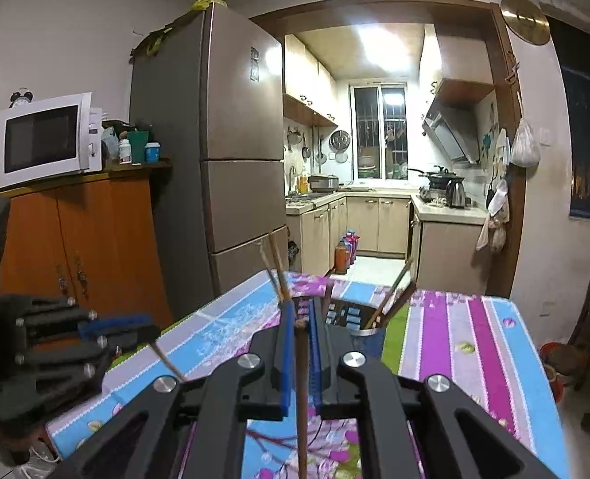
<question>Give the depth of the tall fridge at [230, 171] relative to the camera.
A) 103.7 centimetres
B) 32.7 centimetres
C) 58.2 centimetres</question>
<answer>A</answer>
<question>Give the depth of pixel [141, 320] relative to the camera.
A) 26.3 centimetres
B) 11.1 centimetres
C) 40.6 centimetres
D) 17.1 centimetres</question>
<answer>D</answer>
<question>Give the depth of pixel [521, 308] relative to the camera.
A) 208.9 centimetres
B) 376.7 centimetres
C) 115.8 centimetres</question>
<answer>C</answer>
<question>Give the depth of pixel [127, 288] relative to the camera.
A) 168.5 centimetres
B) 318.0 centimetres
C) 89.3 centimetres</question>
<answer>C</answer>
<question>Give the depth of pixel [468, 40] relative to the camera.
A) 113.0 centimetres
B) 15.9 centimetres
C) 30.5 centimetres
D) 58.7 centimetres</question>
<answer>A</answer>
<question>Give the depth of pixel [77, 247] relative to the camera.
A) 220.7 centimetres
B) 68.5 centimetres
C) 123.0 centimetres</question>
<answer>B</answer>
